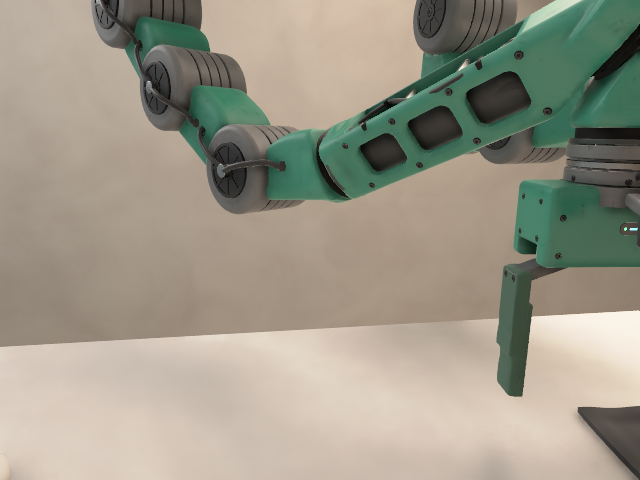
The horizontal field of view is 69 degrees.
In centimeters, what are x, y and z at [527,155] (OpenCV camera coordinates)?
(26.5, -10.8, 59.7)

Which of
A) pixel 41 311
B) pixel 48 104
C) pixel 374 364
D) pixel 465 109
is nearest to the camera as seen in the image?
pixel 465 109

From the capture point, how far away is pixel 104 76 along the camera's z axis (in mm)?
1976

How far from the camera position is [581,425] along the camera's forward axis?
0.367 metres

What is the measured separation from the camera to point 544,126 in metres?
0.554

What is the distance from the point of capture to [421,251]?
229.5cm

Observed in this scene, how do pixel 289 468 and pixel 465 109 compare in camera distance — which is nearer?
pixel 289 468

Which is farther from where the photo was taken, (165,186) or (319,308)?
(319,308)

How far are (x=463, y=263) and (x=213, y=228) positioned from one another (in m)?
1.230

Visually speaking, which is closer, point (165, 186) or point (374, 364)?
point (374, 364)

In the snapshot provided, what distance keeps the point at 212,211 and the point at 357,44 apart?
0.988 meters

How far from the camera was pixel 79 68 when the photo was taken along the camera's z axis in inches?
77.13

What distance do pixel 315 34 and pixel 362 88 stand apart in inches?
12.14

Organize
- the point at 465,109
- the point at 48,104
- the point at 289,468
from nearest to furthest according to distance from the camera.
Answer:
the point at 289,468 → the point at 465,109 → the point at 48,104

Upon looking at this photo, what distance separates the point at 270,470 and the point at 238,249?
74.81 inches

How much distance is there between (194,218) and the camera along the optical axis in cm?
213.3

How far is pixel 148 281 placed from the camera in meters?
2.163

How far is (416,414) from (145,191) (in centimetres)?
193.8

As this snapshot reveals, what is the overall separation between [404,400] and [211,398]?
0.555 ft

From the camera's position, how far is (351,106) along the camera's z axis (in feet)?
6.961

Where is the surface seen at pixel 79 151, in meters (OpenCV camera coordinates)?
(-1.038, -0.382, 2.021)

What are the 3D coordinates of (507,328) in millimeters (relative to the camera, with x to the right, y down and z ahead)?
(132, 62, 329)

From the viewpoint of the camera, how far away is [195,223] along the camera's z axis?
7.015 feet
